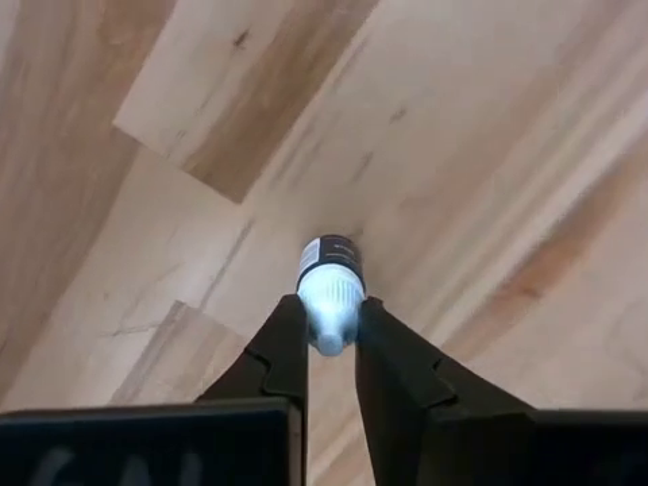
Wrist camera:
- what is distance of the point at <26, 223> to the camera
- 0.130 m.
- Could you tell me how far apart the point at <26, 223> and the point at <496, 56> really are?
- 0.149 m.
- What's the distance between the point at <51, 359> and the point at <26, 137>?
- 0.077 m.
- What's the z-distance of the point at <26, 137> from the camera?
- 0.121 m.
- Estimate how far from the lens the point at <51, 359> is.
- 0.147 m.
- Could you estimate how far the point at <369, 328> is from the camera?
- 0.089 m.
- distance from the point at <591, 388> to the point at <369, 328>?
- 0.133 m.
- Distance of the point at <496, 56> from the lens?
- 0.127 m.
